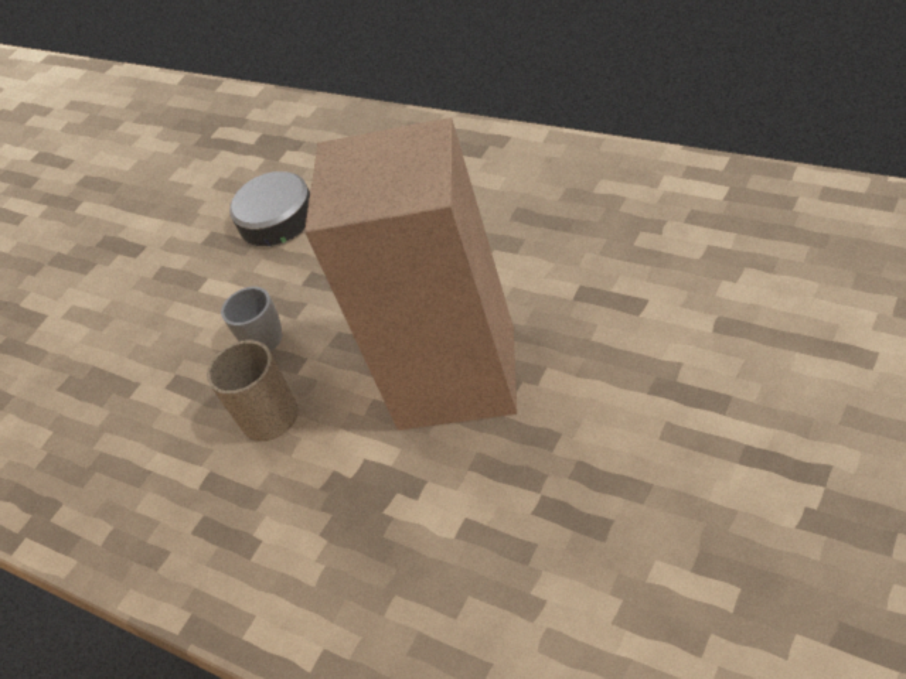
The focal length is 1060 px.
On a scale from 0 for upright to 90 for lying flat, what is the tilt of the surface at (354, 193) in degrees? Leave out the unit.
90
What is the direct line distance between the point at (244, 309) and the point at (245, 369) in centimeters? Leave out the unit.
9
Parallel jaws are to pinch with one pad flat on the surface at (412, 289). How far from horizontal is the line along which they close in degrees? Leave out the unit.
0
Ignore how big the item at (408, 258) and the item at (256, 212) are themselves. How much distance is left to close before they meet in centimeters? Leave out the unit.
20
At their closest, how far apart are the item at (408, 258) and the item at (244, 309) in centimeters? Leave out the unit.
12
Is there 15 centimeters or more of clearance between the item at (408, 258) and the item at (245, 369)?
no
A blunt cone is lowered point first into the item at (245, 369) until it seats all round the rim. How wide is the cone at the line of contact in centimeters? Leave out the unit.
5
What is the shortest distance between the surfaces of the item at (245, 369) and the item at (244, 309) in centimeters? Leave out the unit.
4
